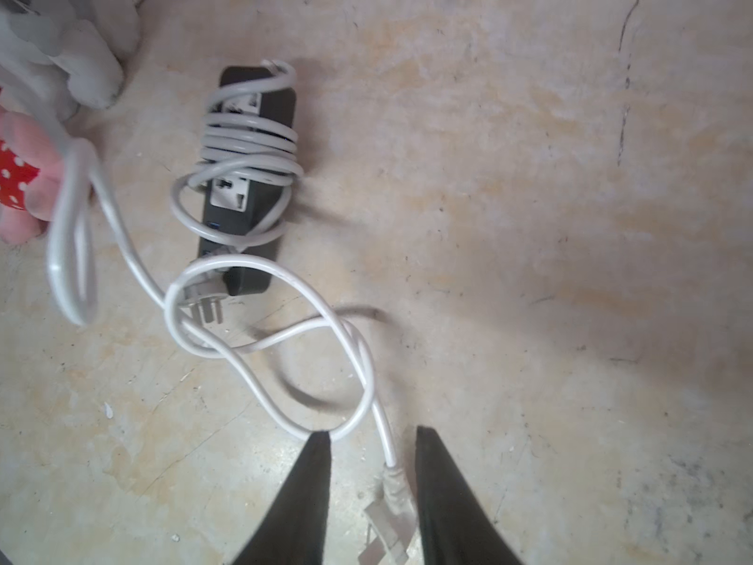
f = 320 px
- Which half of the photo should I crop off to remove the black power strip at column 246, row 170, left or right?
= left
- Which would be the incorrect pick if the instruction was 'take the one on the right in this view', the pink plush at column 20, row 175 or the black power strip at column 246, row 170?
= the pink plush
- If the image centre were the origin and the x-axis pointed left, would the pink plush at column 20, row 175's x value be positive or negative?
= positive
